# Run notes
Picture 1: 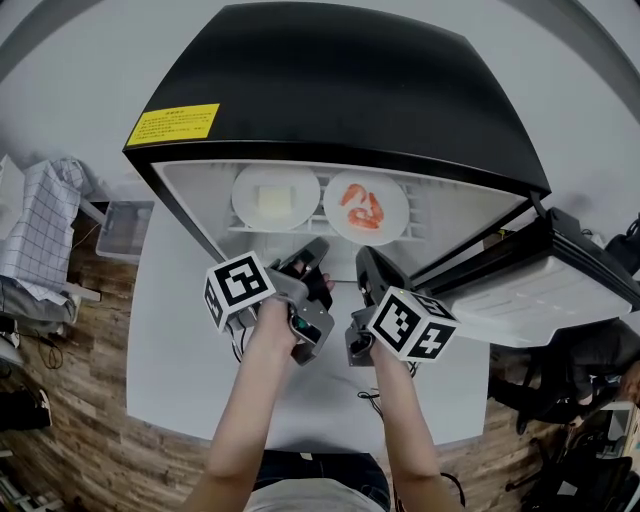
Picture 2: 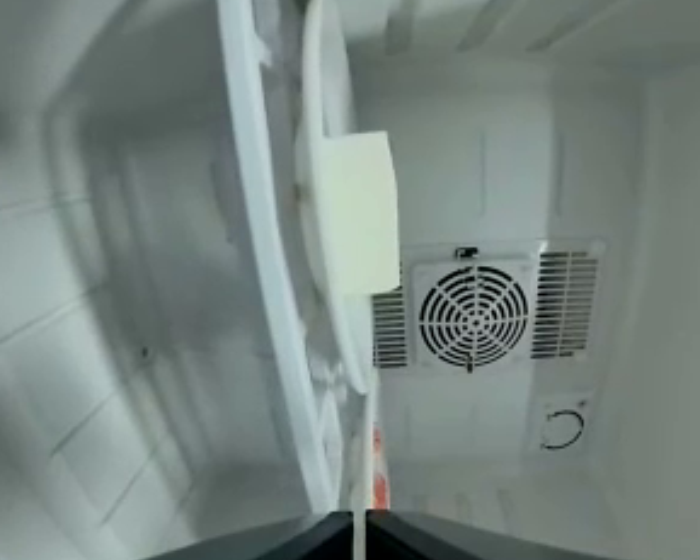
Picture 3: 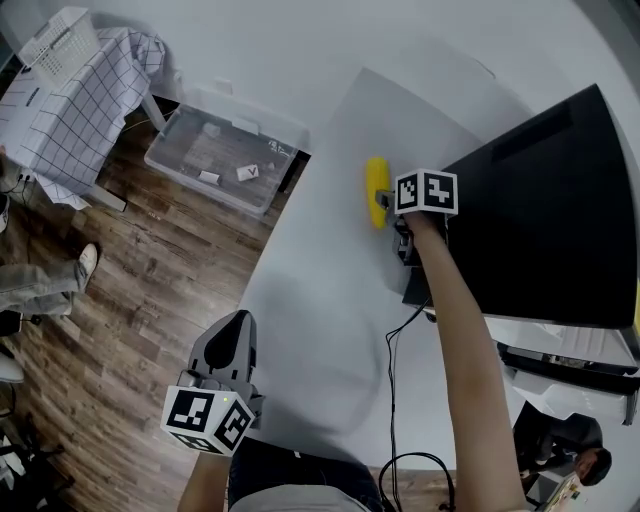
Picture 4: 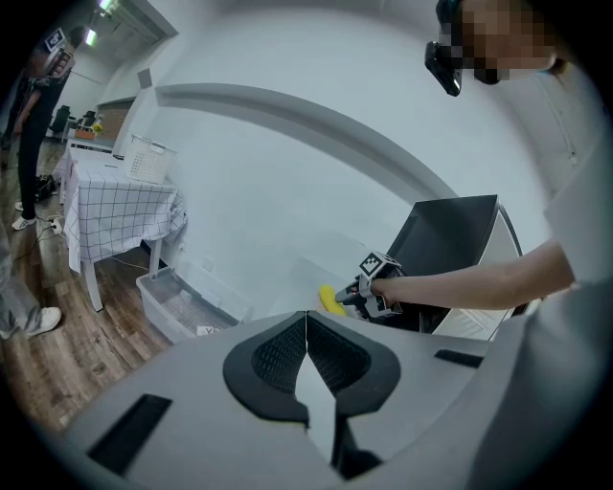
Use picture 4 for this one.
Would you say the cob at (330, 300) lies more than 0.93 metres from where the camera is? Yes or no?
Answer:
No.
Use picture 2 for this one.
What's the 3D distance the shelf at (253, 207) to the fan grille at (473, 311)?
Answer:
0.208 metres.
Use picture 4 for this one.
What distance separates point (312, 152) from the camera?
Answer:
0.715 metres.
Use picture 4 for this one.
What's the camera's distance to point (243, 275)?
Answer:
0.867 metres.
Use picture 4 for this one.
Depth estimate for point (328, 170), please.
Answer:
0.725 metres.
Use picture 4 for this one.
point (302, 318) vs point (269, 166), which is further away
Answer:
Point (269, 166).
